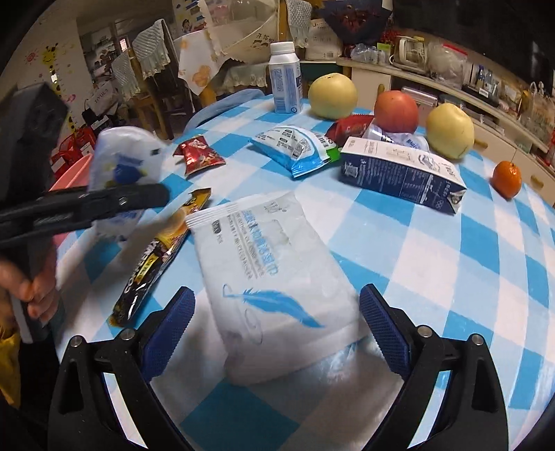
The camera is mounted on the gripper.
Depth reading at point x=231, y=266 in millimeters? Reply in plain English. The camera is separated from point x=231, y=266 by 136mm.
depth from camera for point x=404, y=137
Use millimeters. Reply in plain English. Measured from the camera, point x=404, y=137 is 223mm away.
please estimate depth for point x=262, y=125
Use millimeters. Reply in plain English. From where the picture was taken, point x=262, y=125 is about 316mm away.
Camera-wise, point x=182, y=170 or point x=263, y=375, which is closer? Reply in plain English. Point x=182, y=170 and point x=263, y=375 differ in depth, and the closer of them is point x=263, y=375.
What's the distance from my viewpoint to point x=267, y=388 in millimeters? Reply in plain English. Seen from the camera, point x=267, y=388 lies at a depth of 100mm.
